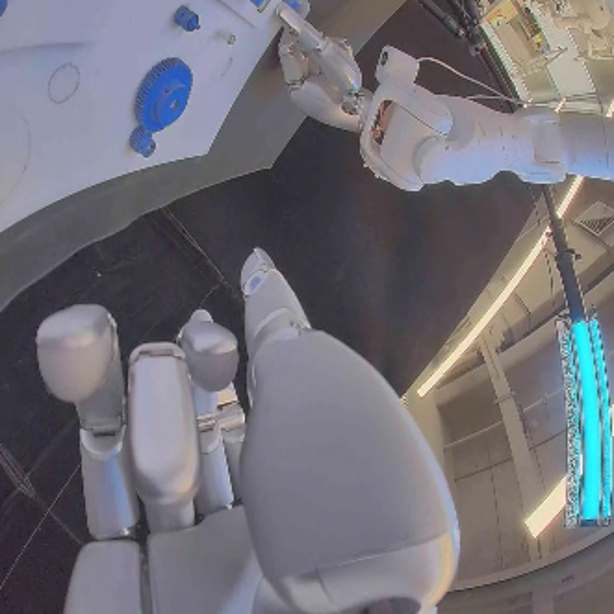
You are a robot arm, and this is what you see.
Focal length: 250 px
The distance from the camera to the spot at (x=442, y=193) is 37.5 inches.
Ranking the gear @ (x=166, y=88) and the spot at (x=338, y=331) by depth, the farther comes out as the spot at (x=338, y=331).
Of the spot at (x=312, y=179) and the spot at (x=188, y=156), the more remote from the camera is the spot at (x=312, y=179).
